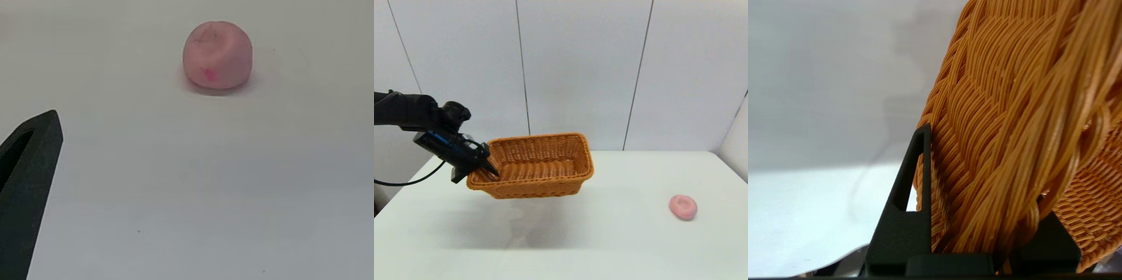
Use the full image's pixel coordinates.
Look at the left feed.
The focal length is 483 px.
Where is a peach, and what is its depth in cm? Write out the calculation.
Position in the image: (218, 54)
Endpoints: (182, 56), (253, 56)
Apparent size = 253 − 182 = 71 px
Physical size ≈ 6.0 cm
Distance from the camera = focal length × physical size / apparent size = 483 × 6.0 / 71 = 40.8 cm
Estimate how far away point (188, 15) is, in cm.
53.1
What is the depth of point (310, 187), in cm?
33.3
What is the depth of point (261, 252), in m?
0.292
